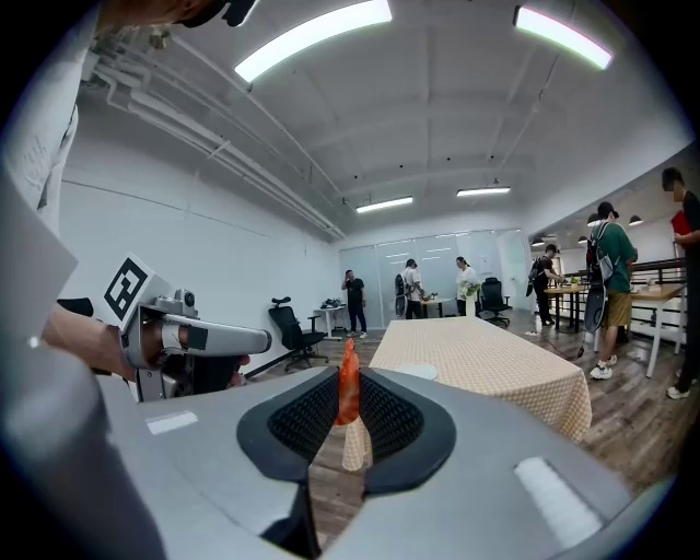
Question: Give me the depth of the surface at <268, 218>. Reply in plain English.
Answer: Somewhere near 2.66 meters.

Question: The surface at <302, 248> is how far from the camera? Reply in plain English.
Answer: That's 3.53 meters.

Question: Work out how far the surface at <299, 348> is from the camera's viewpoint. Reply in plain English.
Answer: 2.26 meters from the camera.

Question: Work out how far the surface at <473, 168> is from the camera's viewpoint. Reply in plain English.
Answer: 2.72 meters or so.

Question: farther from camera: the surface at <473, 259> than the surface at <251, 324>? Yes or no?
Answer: yes

